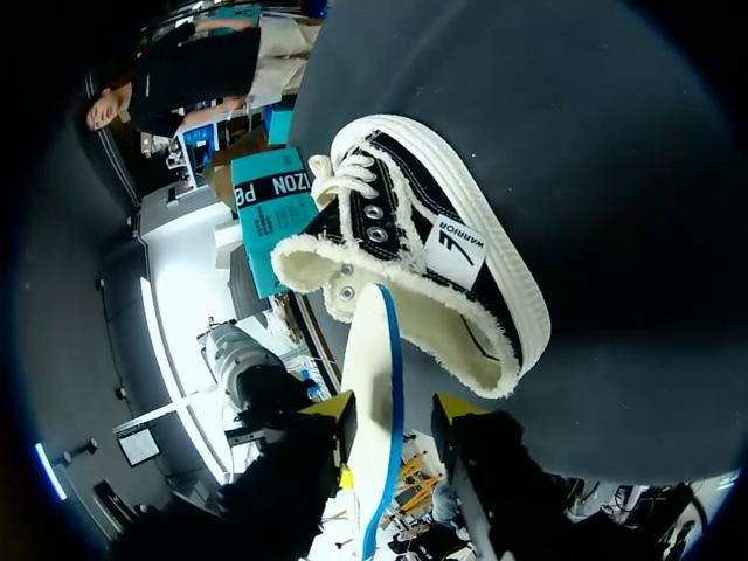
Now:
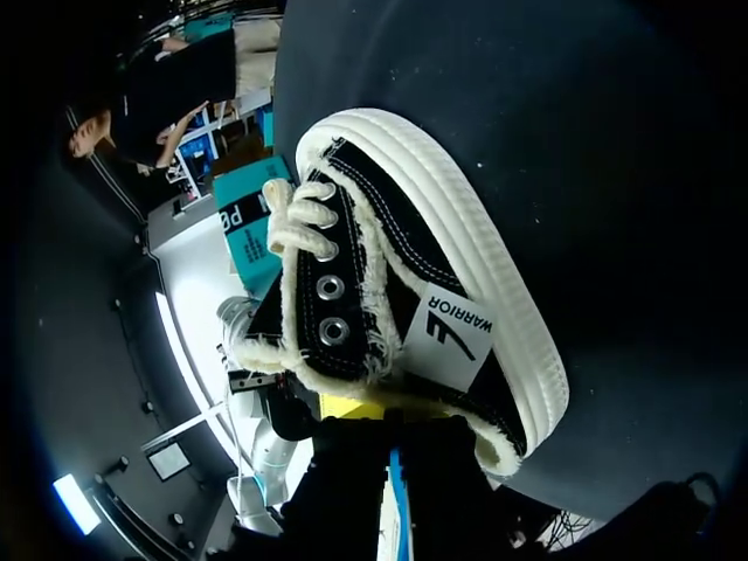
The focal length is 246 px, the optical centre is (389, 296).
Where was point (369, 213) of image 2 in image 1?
[400, 174]
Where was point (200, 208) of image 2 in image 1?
[195, 198]
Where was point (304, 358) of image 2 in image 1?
[358, 243]
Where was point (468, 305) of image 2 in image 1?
[466, 229]
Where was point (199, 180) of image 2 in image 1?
[197, 170]
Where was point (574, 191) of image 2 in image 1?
[533, 168]
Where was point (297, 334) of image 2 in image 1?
[353, 230]
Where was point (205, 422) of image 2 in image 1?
[175, 412]
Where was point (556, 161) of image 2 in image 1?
[522, 151]
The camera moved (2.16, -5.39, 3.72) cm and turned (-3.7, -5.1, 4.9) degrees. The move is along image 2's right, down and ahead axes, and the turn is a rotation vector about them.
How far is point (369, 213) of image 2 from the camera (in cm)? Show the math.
Match in image 1: (400, 174)
Lens distortion: too large to triangulate
Depth by eye ≈ 10.5 cm
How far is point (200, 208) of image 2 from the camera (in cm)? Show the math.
Match in image 1: (195, 198)
Lens distortion: too large to triangulate
Depth by eye ≈ 207.8 cm
